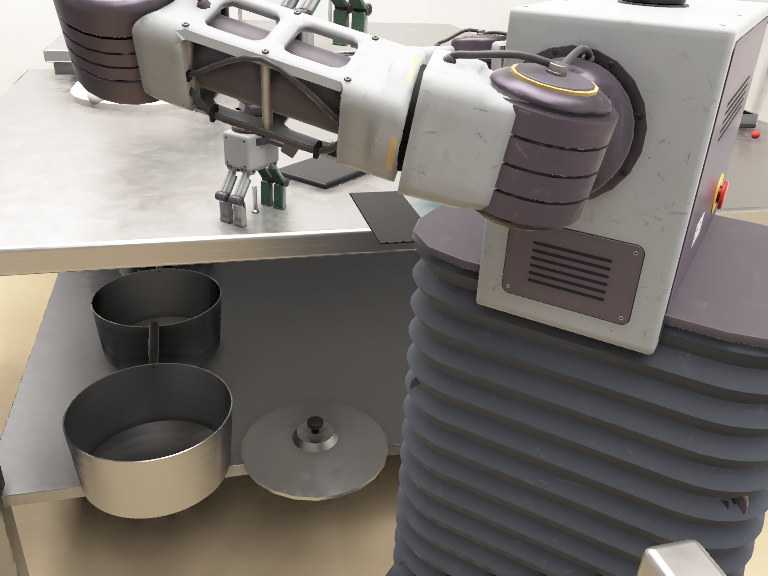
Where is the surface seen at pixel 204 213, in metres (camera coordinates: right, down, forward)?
(-0.319, -0.132, 1.242)

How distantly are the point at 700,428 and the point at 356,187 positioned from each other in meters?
0.88

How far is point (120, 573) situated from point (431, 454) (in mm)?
1041

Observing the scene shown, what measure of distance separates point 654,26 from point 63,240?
924 mm

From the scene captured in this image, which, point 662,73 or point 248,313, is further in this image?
point 248,313

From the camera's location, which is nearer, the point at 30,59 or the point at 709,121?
the point at 709,121

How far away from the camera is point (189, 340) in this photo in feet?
5.65

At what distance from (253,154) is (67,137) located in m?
0.71

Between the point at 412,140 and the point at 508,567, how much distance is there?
605mm

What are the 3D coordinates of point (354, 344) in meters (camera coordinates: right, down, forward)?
(-0.081, 0.155, 1.912)

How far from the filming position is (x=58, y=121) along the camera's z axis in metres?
1.74

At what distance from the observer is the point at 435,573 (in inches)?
37.77

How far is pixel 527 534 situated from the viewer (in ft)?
2.75

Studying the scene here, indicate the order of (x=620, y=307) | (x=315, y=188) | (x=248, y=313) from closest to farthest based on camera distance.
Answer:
1. (x=620, y=307)
2. (x=315, y=188)
3. (x=248, y=313)

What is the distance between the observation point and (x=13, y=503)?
1371 mm

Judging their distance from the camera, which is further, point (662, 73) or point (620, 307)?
point (620, 307)

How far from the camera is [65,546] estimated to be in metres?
1.63

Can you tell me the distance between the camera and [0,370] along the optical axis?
7.342 ft

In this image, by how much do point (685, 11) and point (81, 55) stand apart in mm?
528

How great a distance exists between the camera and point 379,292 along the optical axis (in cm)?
219.2

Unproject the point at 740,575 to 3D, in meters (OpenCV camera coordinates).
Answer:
(0.405, 0.326, 0.793)

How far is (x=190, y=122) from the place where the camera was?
1791 millimetres

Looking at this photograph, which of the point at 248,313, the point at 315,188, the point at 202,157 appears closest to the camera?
the point at 315,188
